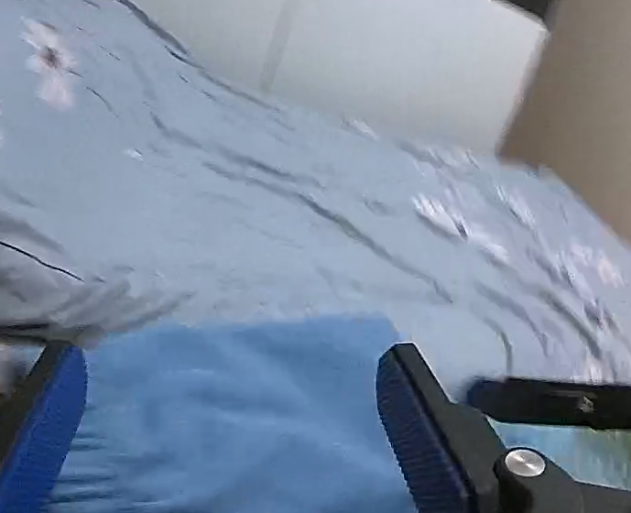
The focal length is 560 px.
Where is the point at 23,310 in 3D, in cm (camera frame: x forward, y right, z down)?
(46.5, -26.5, 5.4)

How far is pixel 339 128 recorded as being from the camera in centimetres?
149.1

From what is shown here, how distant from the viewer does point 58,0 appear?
2.898 ft

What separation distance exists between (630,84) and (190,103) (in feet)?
8.750

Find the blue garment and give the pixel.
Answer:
[244, 508]

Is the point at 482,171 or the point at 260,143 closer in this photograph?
the point at 260,143

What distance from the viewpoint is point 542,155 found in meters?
3.378

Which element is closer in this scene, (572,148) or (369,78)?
(369,78)

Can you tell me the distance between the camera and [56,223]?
20.89 inches

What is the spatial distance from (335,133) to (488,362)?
0.841 m

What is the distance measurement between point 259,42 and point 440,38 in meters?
0.669

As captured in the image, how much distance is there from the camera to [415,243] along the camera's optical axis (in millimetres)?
1057

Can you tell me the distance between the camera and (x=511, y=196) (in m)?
1.538

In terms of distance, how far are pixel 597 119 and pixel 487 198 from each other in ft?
6.717

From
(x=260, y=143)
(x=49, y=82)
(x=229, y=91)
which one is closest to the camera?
(x=49, y=82)

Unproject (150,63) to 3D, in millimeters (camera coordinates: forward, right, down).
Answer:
(1130, -352, -417)

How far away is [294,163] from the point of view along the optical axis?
3.859ft

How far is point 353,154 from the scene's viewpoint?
1357 mm
